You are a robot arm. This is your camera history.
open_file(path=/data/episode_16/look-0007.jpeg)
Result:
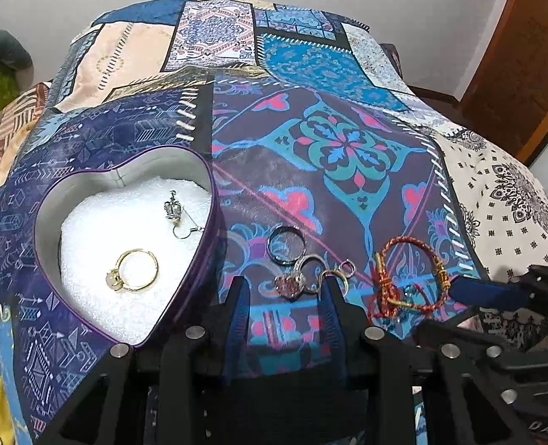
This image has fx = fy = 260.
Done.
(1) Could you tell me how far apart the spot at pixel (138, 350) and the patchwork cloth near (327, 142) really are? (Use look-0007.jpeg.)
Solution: 16.2 centimeters
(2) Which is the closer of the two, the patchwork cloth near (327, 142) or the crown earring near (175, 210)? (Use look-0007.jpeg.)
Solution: the crown earring
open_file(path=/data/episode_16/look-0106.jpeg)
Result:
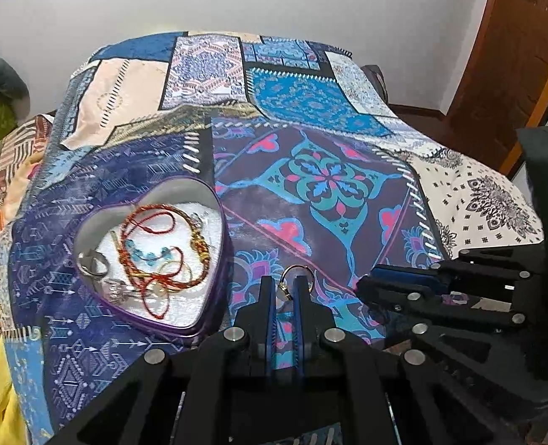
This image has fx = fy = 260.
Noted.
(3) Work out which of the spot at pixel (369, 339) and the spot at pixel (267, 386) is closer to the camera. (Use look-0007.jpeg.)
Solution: the spot at pixel (369, 339)
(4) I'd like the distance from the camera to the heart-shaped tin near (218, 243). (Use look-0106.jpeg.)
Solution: 14.4 centimeters
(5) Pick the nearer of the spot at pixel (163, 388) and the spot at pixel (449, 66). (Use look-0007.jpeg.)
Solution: the spot at pixel (163, 388)
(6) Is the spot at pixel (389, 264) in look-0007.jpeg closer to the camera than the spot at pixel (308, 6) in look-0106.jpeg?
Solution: yes
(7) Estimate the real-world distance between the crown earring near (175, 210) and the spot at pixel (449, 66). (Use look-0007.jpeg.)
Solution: 216.0 centimeters
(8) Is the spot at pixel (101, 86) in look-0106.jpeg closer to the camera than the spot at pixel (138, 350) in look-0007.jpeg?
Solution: no
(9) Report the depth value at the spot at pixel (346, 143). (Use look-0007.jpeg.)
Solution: 17.5 centimeters
